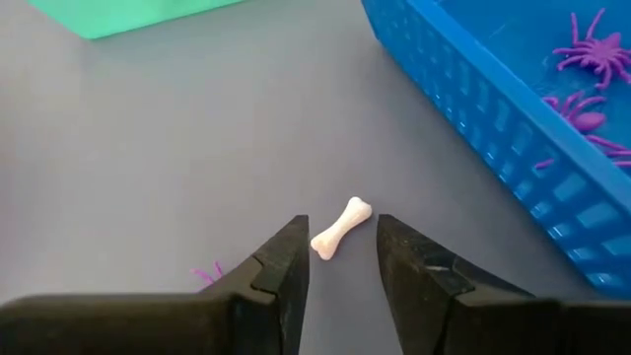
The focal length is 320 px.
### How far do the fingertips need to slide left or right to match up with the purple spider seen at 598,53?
Looks like 8.9 cm to the right.

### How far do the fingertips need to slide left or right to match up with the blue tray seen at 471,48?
Looks like 2.5 cm to the right.

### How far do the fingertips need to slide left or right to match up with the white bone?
Looks like 0.5 cm to the right.

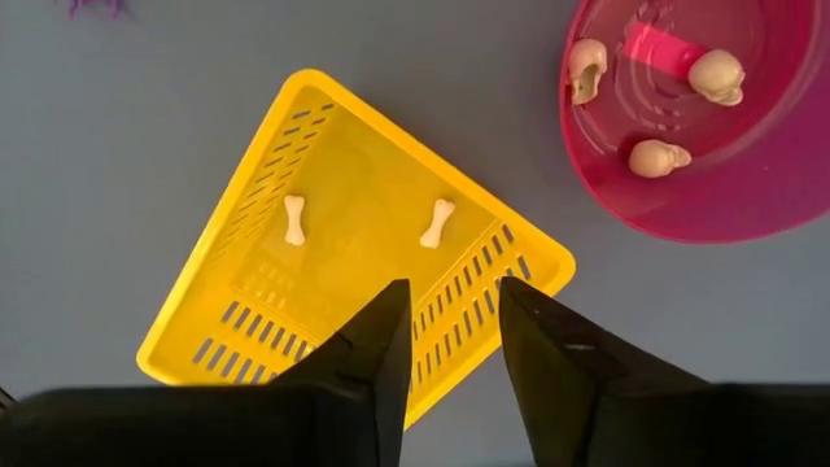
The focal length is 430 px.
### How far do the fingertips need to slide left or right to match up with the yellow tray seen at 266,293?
Looks like 9.0 cm to the left.

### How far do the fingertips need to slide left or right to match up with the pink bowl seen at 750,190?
Looks like 11.8 cm to the right.

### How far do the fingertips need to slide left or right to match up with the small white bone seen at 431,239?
Looks like 0.4 cm to the left.

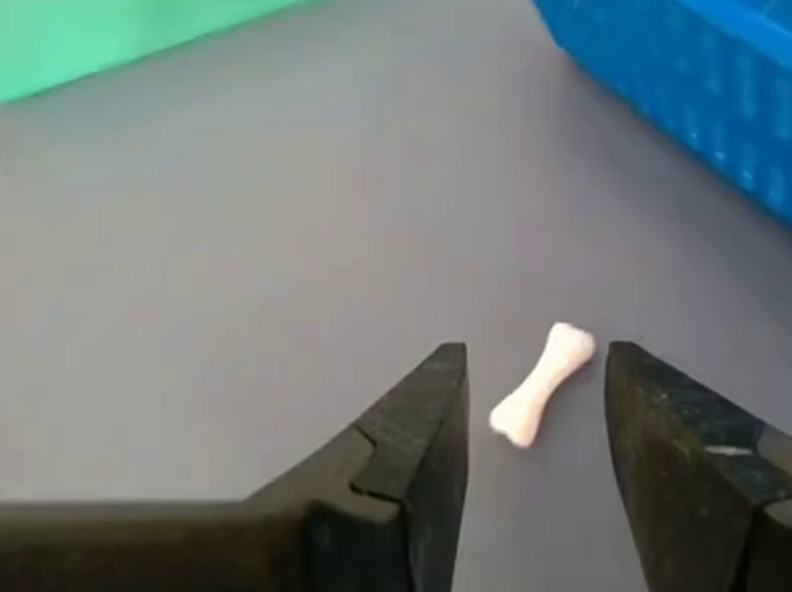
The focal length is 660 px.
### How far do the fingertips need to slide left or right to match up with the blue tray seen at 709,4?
Looks like 2.1 cm to the right.

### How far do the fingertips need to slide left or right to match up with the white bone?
Looks like 0.7 cm to the right.

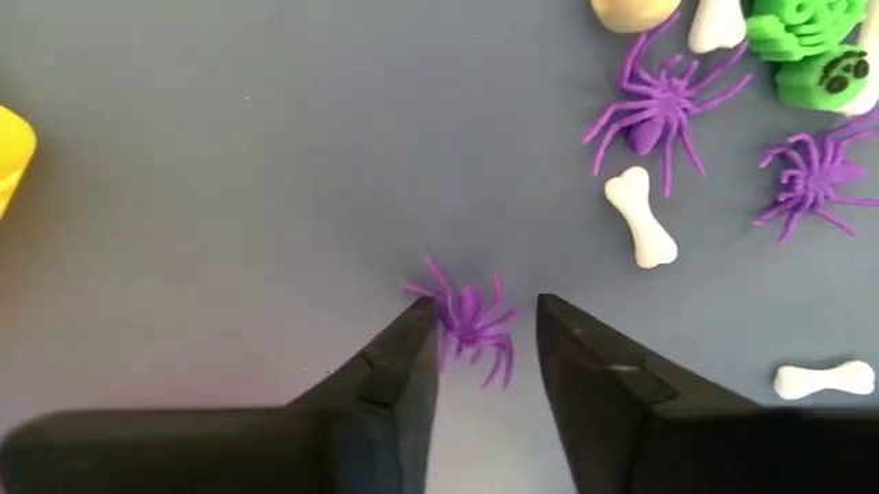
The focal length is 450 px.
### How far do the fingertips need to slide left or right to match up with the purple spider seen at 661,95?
Looks like 3.5 cm to the right.

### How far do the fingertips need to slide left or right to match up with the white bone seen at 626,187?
Looks like 3.1 cm to the right.

